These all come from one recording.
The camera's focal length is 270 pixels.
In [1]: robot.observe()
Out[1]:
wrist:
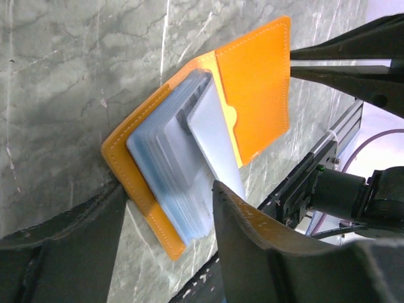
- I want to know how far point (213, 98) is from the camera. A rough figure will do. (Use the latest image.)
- Around 16 cm
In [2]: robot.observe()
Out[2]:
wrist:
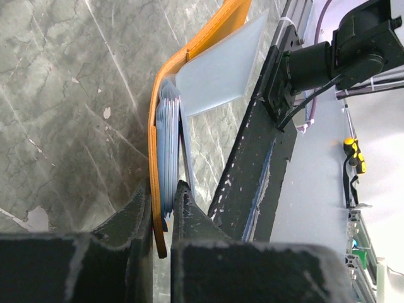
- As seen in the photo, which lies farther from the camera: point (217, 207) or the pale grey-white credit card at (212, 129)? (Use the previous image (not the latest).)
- The pale grey-white credit card at (212, 129)
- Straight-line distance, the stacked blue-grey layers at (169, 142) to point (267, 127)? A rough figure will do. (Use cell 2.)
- Around 27 cm
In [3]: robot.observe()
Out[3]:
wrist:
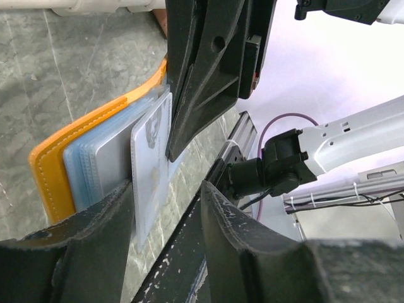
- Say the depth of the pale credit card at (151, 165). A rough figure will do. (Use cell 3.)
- Around 15 cm
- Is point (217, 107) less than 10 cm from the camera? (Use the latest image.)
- No
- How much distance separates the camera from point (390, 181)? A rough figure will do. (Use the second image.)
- Around 121 cm
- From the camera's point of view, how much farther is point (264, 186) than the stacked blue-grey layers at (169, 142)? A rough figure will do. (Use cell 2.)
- Around 22 cm
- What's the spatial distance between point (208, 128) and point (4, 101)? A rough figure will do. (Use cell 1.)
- Around 10 cm
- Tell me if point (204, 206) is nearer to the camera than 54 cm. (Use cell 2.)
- Yes
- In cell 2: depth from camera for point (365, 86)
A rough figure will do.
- Around 69 cm
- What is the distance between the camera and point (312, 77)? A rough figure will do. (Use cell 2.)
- Around 40 cm
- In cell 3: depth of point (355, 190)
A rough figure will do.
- Around 73 cm
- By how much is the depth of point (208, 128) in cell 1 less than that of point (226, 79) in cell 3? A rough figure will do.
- 5 cm
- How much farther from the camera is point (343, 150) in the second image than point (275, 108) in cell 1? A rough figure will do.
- 51 cm
